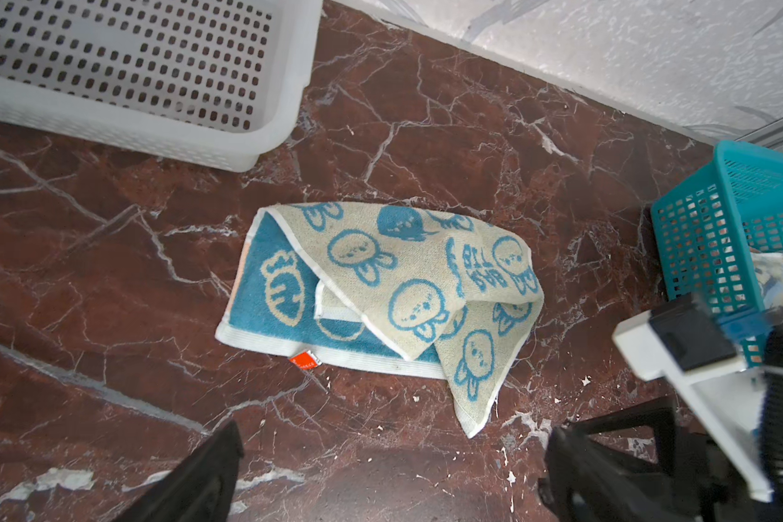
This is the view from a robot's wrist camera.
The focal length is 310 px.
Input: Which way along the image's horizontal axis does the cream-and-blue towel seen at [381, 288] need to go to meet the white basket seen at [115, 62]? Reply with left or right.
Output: left
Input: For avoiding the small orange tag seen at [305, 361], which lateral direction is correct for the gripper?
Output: right
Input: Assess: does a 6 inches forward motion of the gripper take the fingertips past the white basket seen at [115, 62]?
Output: no
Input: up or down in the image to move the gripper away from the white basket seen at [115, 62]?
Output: down
